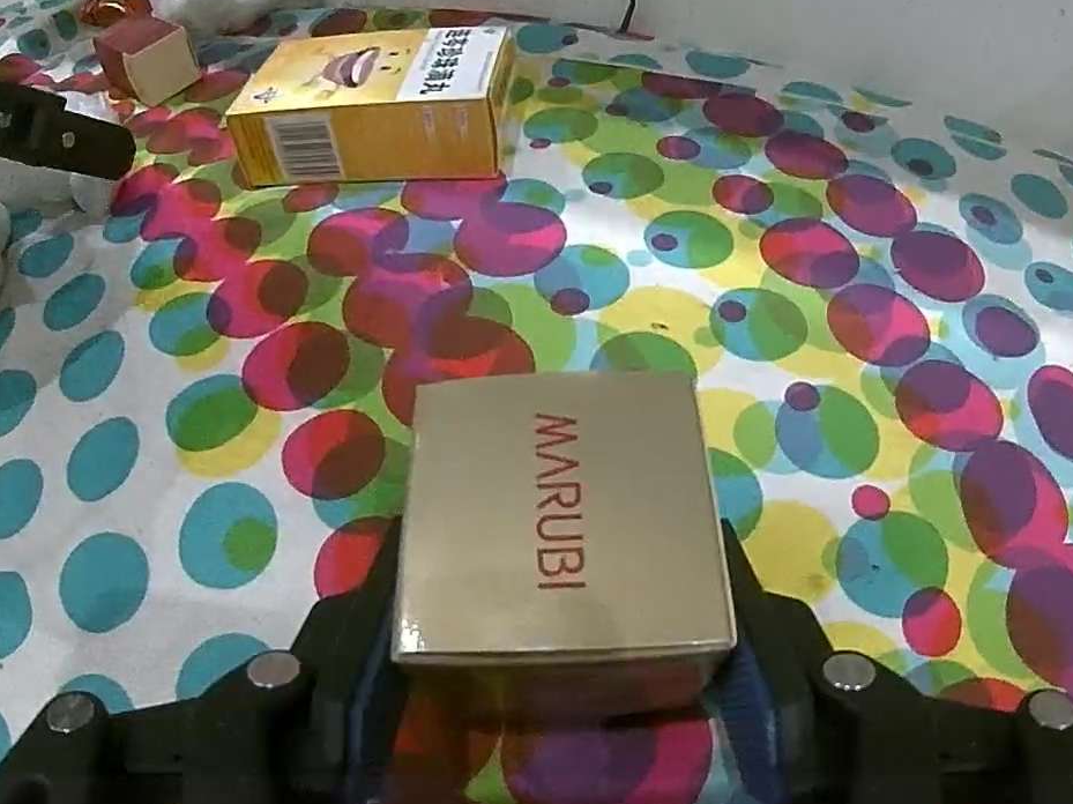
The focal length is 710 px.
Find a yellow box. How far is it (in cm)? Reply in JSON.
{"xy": [373, 109], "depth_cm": 19.3}
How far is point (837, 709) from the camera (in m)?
0.068
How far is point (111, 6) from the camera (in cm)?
33.6
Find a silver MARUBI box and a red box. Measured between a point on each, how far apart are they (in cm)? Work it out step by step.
Silver MARUBI box: pixel (566, 527), depth ≈ 9.1 cm
Red box: pixel (143, 53), depth ≈ 24.8 cm
Gap across the image ≈ 23.2 cm
Depth gap = 24.8 − 9.1 = 15.7 cm
Distance = √(gap across the image² + depth gap²) = √(23.2² + 15.7²) = 28.0 cm
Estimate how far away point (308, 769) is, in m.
0.063
